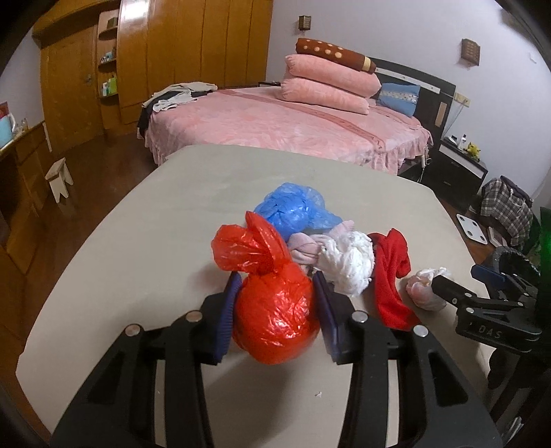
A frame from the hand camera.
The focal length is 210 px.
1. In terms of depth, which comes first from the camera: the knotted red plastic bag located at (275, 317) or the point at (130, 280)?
knotted red plastic bag located at (275, 317)
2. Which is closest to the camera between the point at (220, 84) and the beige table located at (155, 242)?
beige table located at (155, 242)
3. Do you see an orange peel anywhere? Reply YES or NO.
NO
